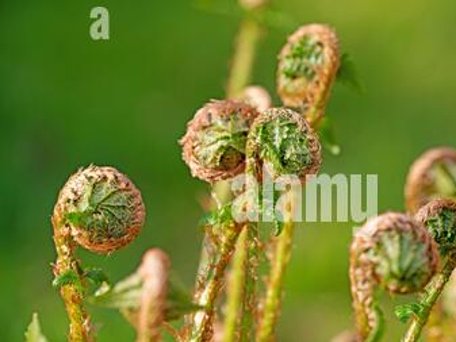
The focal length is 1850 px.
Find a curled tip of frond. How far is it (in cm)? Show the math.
Location: (309, 69)
Endpoints: (302, 112), (315, 25)
Size in pixels = sqrt((315 - 302)^2 + (112 - 25)^2) = 88 px
True size: about 3.6 cm
Distance = focal length * true size / size in pixels = 1850 * 3.6 / 88 = 75.7 cm
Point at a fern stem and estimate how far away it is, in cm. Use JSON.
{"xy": [271, 303], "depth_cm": 75.8}
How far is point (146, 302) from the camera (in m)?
0.638
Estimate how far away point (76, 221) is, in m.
0.662
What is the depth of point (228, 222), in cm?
67.4
